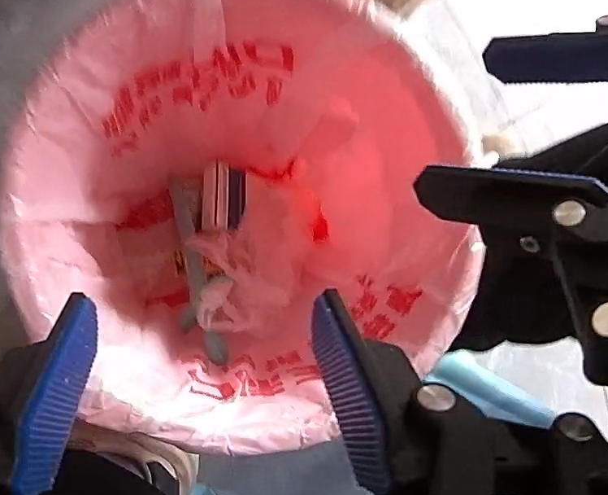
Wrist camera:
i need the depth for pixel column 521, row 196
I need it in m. approx. 0.114 metres
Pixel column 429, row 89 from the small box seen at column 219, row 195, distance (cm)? approx. 23.1 centimetres
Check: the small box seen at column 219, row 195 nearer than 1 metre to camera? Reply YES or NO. YES
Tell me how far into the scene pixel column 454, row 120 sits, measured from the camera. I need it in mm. approx. 272 millimetres
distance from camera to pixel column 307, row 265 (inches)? approx. 16.3 inches
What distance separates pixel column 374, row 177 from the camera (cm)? approx. 35.5 centimetres
